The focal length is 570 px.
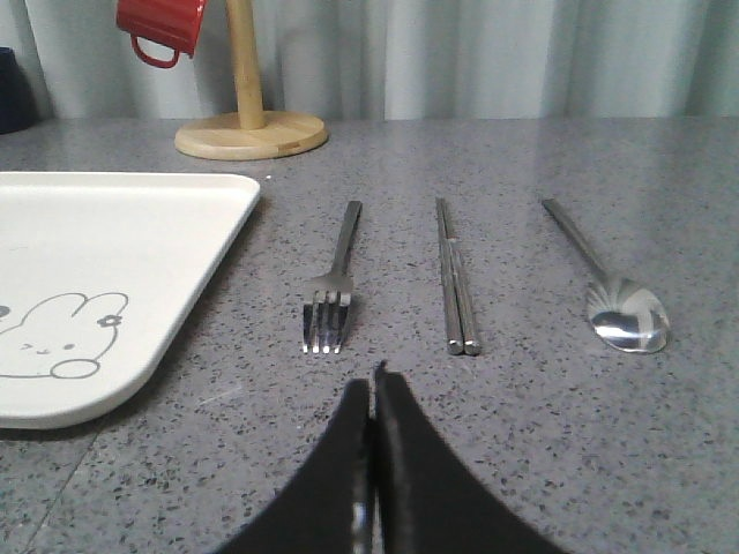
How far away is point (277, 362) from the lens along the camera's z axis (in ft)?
0.840

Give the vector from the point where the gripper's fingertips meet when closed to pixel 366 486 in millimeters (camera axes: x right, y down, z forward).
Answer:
(-3, -1, -36)

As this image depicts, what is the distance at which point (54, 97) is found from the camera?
2.163ft

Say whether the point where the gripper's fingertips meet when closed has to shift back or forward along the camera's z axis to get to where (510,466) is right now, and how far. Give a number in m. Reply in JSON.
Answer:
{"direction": "forward", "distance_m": 0.086}

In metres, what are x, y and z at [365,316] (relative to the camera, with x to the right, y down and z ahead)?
(0.000, 0.027, 0.289)

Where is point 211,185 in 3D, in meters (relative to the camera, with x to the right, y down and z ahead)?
(-0.118, -0.060, 0.436)

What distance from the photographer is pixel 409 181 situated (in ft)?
1.527

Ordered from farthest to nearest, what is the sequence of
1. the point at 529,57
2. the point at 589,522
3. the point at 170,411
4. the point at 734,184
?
the point at 529,57 → the point at 734,184 → the point at 170,411 → the point at 589,522

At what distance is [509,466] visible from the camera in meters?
0.202

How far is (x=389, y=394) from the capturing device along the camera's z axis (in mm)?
103

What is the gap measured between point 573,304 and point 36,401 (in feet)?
0.829

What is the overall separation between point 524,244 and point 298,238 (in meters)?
0.145

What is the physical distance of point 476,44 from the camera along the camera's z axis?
0.608m

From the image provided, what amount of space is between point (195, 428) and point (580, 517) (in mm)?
141

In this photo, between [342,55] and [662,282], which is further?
[342,55]

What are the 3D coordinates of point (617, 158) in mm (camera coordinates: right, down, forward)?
(224, -94, 511)

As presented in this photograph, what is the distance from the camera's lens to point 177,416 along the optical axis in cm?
22.7

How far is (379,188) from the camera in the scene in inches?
17.72

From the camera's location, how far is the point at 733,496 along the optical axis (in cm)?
19.0

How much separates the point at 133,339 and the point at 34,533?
0.102 m

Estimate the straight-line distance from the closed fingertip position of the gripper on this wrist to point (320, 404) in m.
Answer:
0.120

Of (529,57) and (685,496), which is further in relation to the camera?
(529,57)

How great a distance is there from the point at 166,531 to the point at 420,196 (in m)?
0.305

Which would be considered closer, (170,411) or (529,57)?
(170,411)

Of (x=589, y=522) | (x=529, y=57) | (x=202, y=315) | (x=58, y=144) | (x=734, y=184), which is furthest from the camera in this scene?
(x=529, y=57)

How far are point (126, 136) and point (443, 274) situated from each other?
1.369 ft

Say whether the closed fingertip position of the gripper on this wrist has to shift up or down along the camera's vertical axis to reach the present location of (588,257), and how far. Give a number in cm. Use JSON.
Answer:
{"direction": "up", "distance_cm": 3.5}
